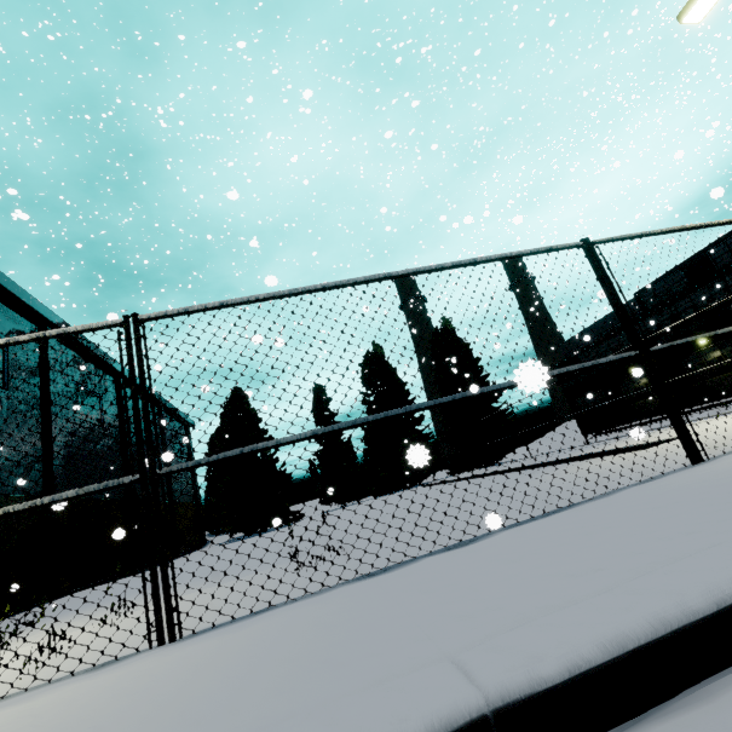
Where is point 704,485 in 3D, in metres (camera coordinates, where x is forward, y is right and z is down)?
(3.20, 2.81, 1.00)

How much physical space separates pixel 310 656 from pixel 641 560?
179 cm

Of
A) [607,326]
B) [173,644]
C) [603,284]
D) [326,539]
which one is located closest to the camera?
[173,644]

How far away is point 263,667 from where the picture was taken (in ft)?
6.65

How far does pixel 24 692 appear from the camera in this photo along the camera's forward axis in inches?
112

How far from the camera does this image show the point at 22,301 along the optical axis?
20826 millimetres

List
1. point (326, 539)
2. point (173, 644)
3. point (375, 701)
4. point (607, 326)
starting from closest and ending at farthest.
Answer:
point (375, 701)
point (173, 644)
point (326, 539)
point (607, 326)

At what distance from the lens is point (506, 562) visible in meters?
2.67

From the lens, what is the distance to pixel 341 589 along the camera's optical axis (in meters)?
3.24

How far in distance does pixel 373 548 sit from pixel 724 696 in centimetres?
402

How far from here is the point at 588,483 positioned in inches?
207

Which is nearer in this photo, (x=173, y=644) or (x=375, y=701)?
(x=375, y=701)

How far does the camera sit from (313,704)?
4.86 ft

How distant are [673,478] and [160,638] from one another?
4908 mm

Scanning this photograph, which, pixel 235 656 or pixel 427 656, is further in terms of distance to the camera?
pixel 235 656

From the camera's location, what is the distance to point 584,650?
130cm

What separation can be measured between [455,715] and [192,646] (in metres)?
2.40

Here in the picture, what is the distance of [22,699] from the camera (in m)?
2.69

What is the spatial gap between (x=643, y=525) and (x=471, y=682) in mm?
1971

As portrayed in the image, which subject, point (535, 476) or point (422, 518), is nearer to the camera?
point (422, 518)

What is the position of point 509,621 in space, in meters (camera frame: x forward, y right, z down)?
(1.72, 0.65, 1.15)

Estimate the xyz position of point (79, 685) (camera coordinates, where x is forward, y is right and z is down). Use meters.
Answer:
(2.63, -1.98, 2.20)

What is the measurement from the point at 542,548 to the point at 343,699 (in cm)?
191
